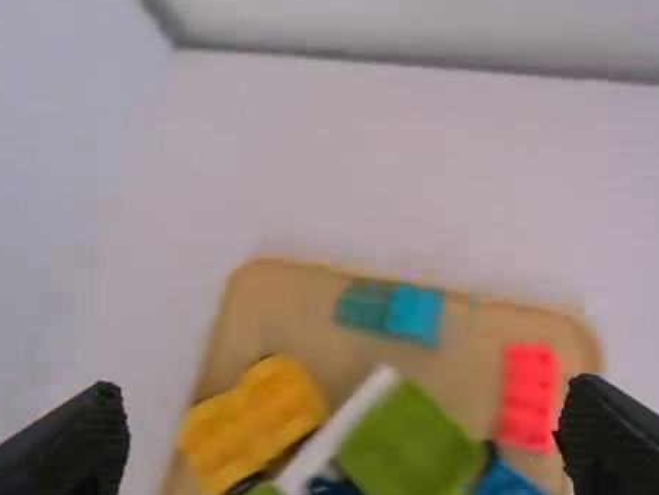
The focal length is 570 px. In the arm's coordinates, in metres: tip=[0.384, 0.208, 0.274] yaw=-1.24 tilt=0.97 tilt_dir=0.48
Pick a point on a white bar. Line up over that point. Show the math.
White bar: at (344, 433)
Spot straight below the gripper: (446, 478)
Offset right in the image ≈ -0.058 m
Offset up in the image ≈ 0.026 m
Image right, in the arm's axes = (cos(yaw), sin(yaw)) = (cos(-1.24), sin(-1.24)) = (0.325, -0.946)
Image up, in the arm's axes = (-sin(yaw), cos(yaw)) = (0.946, 0.325)
Move = offset right × image right + offset up × image up = -0.058 × (0.325, -0.946) + 0.026 × (0.946, 0.325) = (0.006, 0.063) m
Goal = tip + move = (0.384, 0.208) + (0.006, 0.063) = (0.390, 0.271) m
Length of the move = √(0.006² + 0.063²) = 0.063 m
Lined up before moving (within 0.02 m)? 0.063 ≥ 0.02, so no
